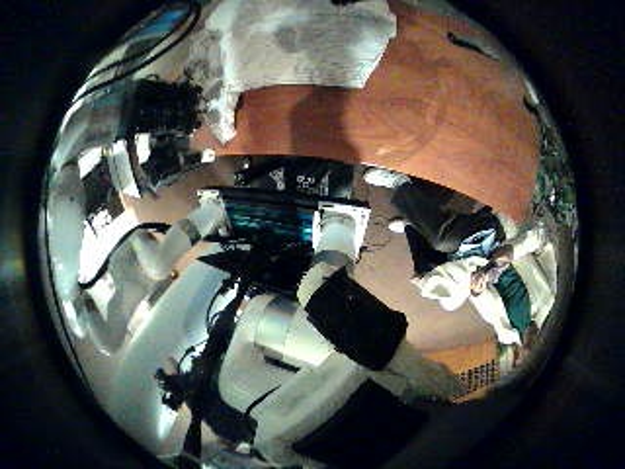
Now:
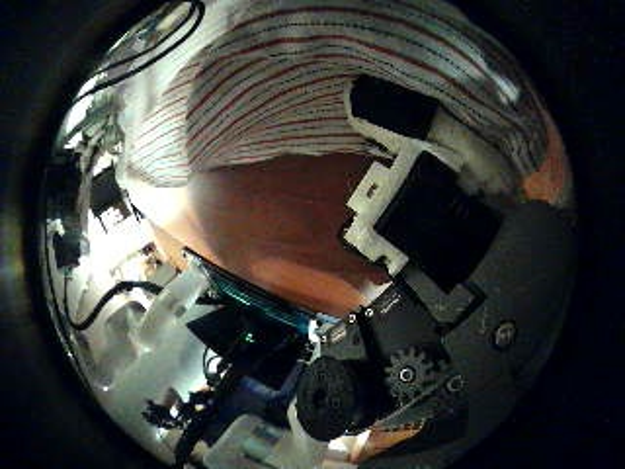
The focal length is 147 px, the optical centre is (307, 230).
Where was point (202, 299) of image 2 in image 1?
[213, 236]
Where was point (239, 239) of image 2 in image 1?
[283, 118]
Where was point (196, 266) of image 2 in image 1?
[210, 199]
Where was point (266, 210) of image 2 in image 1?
[302, 98]
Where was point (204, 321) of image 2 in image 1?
[216, 255]
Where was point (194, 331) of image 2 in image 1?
[205, 260]
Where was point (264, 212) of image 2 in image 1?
[301, 99]
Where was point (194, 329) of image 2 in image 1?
[205, 259]
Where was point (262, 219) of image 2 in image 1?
[299, 103]
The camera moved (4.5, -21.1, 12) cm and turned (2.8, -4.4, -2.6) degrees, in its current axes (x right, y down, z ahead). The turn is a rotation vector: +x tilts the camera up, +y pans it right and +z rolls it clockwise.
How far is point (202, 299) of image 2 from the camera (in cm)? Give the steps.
Match in image 1: (213, 236)
Lens distortion: too large to triangulate
Depth ≈ 41.8 cm
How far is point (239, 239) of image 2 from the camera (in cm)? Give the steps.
Match in image 1: (283, 118)
Lens distortion: too large to triangulate
Depth ≈ 12.9 cm
